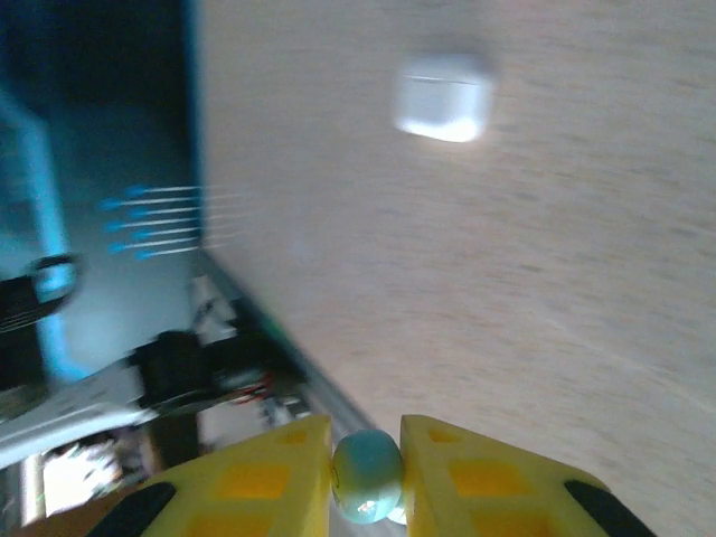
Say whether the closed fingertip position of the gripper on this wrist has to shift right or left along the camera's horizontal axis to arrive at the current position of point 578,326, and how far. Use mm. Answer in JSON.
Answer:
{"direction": "right", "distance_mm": 104}

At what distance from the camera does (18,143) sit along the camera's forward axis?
58.7 cm

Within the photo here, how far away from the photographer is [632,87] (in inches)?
6.89

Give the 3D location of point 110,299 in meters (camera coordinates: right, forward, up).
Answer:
(-0.420, 0.732, -0.044)

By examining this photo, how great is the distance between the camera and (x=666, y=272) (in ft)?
0.58

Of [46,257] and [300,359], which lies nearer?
[300,359]

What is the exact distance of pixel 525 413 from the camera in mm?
244

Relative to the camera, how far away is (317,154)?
1.260 ft

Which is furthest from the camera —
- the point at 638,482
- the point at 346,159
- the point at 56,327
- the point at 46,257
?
the point at 56,327

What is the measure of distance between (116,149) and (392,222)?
0.54 meters

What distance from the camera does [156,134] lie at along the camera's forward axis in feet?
2.22

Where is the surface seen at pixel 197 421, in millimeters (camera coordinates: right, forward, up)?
(-364, 979, -333)

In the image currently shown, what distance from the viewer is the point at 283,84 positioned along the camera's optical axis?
1.359 ft

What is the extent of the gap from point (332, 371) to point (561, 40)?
0.33 metres

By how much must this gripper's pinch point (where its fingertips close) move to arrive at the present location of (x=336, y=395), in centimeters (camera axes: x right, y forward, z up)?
(-2.4, 33.4, -8.5)

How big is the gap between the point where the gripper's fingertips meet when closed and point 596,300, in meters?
0.15

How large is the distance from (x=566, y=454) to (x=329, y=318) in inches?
9.31

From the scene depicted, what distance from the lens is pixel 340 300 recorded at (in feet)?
1.28

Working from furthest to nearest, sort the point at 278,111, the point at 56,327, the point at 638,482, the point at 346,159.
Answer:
the point at 56,327
the point at 278,111
the point at 346,159
the point at 638,482

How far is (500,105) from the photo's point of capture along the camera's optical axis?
0.742 feet

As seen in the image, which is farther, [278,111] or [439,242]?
[278,111]

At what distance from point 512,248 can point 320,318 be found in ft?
0.77

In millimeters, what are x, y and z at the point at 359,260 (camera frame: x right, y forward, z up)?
(0, 355, 10)

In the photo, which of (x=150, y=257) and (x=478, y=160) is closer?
(x=478, y=160)

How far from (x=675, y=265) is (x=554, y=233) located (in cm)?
5.3

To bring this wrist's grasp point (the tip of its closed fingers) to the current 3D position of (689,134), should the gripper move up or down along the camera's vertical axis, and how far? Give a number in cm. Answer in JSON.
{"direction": "up", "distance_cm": 8.6}

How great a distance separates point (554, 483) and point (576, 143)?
0.580 ft
